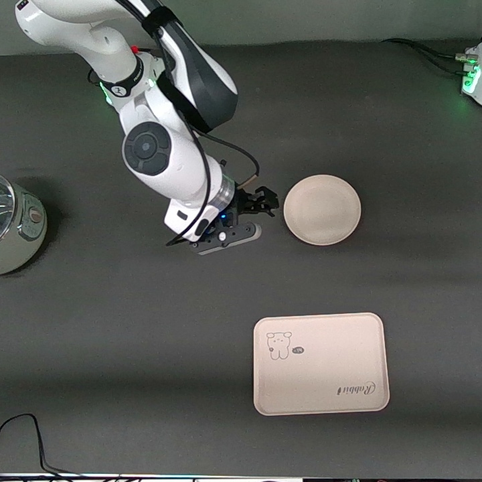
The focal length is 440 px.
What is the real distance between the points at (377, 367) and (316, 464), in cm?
24.5
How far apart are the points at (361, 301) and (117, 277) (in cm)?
61.1
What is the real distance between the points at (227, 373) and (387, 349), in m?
0.374
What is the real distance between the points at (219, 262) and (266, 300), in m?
0.158
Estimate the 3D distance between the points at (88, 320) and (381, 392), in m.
0.721
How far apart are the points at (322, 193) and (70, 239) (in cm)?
67.0
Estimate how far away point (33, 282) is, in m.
1.103
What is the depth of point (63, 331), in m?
1.055
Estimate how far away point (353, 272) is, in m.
1.078
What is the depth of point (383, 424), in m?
0.957
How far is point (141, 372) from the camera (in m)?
1.015
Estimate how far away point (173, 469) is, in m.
0.943
